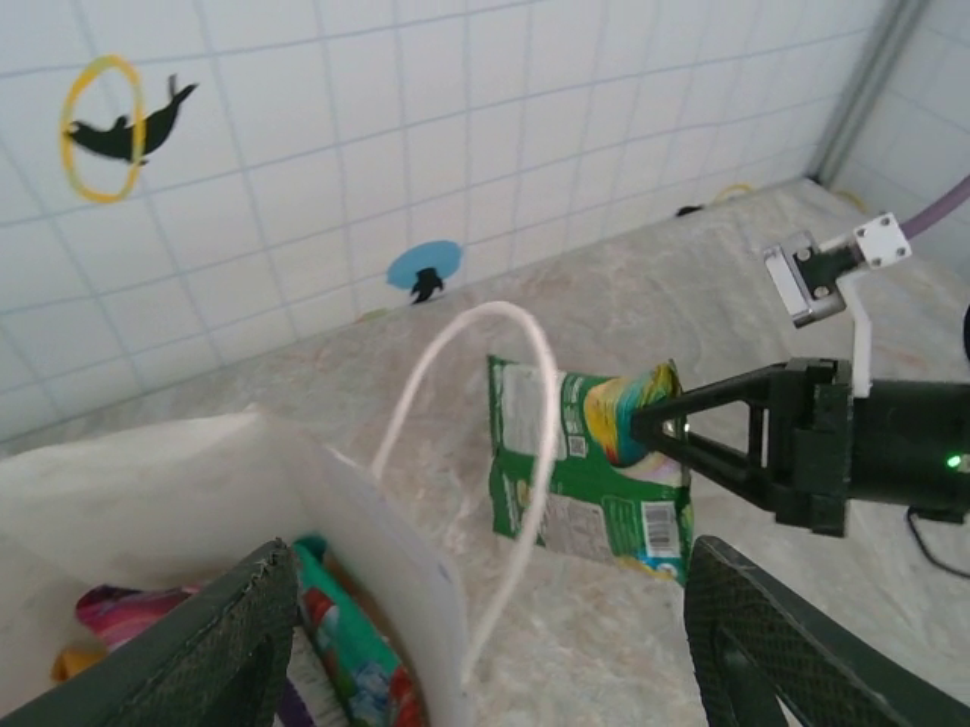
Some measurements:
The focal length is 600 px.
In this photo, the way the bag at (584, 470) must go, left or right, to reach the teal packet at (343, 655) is left.
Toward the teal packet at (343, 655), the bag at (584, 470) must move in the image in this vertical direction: down.
